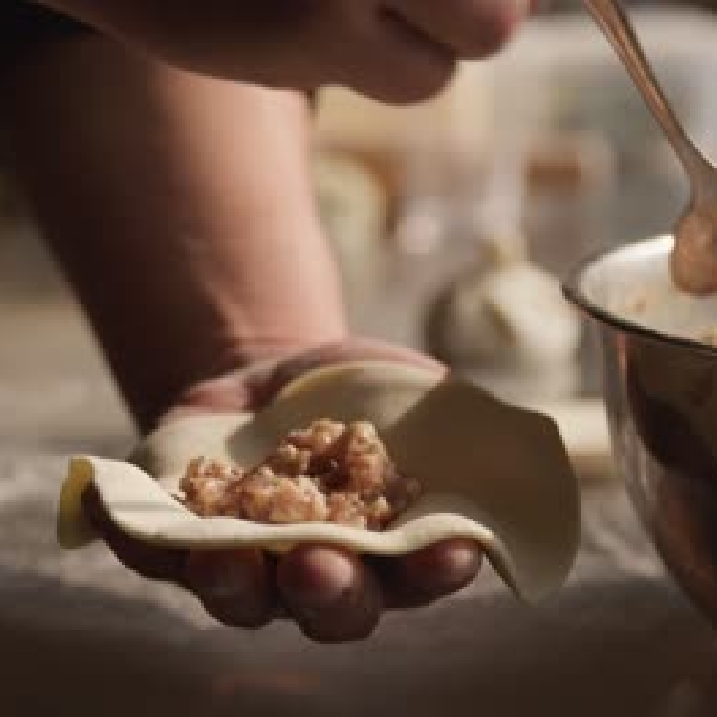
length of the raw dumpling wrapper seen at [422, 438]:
140 millimetres.
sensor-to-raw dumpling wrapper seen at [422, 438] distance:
786 millimetres.
